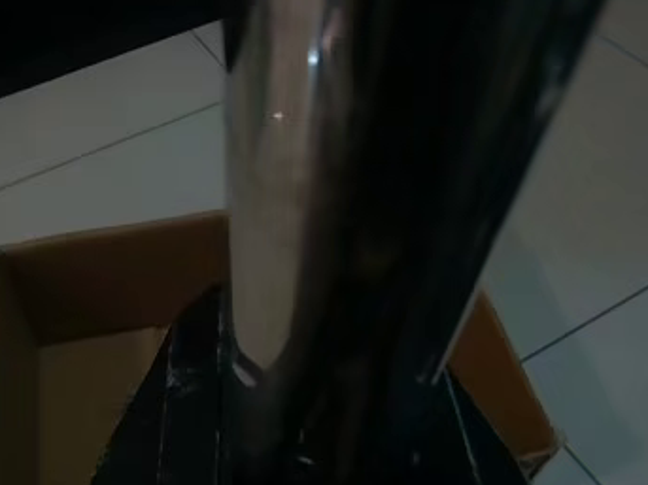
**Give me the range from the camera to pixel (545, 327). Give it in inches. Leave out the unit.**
31.9

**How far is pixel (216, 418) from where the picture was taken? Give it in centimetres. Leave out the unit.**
7.0

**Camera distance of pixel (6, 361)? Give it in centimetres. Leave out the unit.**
61.8

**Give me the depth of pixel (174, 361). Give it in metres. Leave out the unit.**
0.076

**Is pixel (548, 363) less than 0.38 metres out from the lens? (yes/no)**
No.

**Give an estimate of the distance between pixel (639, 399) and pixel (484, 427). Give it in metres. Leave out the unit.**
0.758

